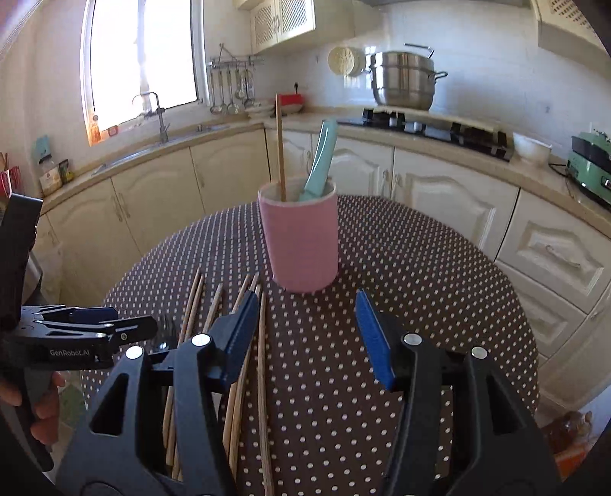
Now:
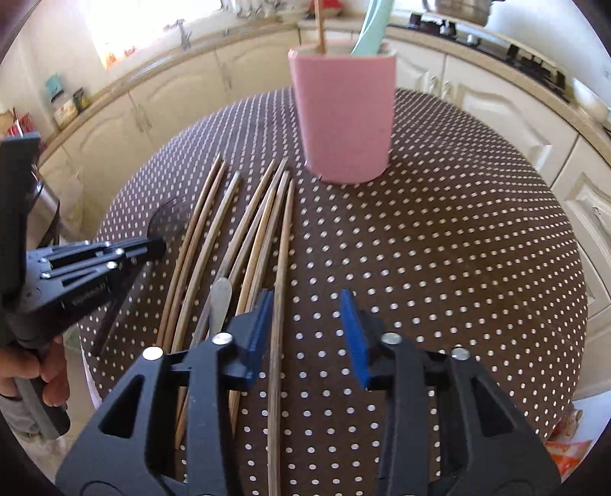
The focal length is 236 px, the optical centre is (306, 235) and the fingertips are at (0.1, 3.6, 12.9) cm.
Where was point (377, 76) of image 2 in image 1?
[322, 213]
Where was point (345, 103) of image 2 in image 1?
[299, 236]
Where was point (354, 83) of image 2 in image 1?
[304, 223]
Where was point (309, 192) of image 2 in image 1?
[277, 301]
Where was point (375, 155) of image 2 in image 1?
[324, 270]
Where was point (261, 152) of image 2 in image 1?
[237, 266]
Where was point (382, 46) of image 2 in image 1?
[327, 179]
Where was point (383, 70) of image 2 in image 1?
[325, 210]
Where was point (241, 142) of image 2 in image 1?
[220, 255]
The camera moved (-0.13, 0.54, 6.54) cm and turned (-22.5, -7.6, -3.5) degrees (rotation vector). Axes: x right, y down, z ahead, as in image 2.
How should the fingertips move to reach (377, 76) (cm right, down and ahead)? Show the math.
Match in image 1: (322, 213)
Lens distortion: too large to triangulate
Depth ≈ 12.0 cm
Right of the camera ≈ 4.5 cm
Down from the camera ≈ -10.1 cm
Offset = (right, down, depth) - fingertips = (4.5, -10.1, 12.0) - (0.1, 3.6, 12.9) = (4.4, -13.7, -0.9) cm
Between the fingers? no
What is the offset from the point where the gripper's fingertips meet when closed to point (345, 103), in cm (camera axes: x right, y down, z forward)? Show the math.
Match in image 1: (299, 236)
Lens distortion: too large to triangulate
Depth ≈ 13.8 cm
Right of the camera ≈ 2.6 cm
Down from the camera ≈ -8.8 cm
Offset = (right, down, depth) - fingertips = (2.6, -8.8, 13.8) - (0.1, 3.6, 12.9) = (2.5, -12.4, 0.9) cm
Between the fingers? no
